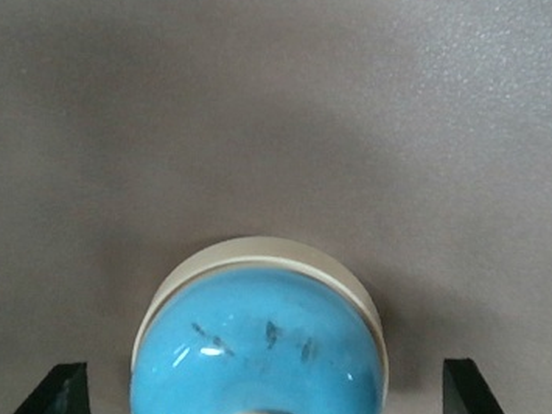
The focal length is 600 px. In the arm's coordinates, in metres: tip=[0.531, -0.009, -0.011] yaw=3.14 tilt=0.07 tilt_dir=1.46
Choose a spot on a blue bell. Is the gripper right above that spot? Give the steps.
Blue bell: pixel (258, 400)
Spot straight below the gripper: (265, 372)
Gap right in the image ~ 0.002 m
Gap up in the image ~ 0.018 m, after correcting for the viewing angle (in raw pixels, the point is below the landing spot)
Image right, in the arm's axes = (cos(yaw), sin(yaw)) = (cos(3.14), sin(3.14)) = (-1.000, 0.002)
Image up, in the arm's axes = (-sin(yaw), cos(yaw)) = (-0.002, -1.000)
Move = gap right * image right + gap up * image up = 0.002 * (-1.000, 0.002) + 0.018 * (-0.002, -1.000) = (-0.002, -0.018) m
Goal = tip + move = (0.531, -0.009) + (-0.002, -0.018) = (0.529, -0.027) m
Length of the move = sqrt((-0.002)**2 + (-0.018)**2) = 0.018 m
Lined up (within 0.02 m)? 0.018 < 0.02, so yes
